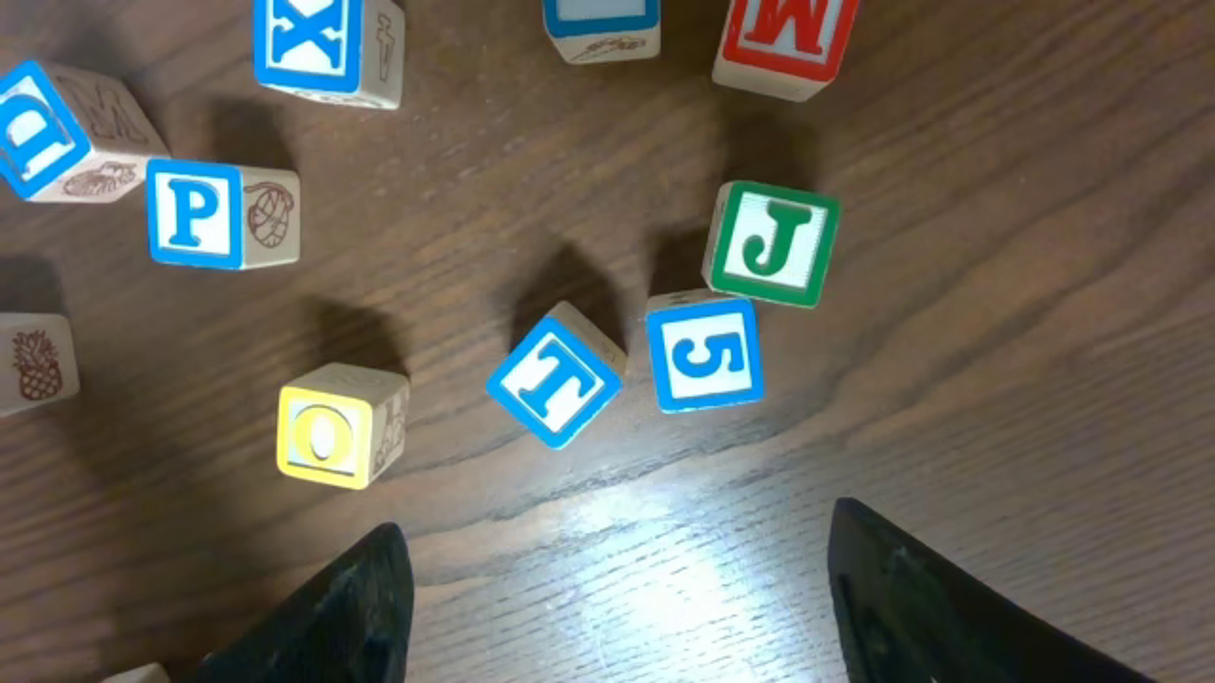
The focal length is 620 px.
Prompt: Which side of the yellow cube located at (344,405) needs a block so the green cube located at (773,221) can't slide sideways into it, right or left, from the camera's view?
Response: right

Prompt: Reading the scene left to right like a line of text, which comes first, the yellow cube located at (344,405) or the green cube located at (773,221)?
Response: the yellow cube

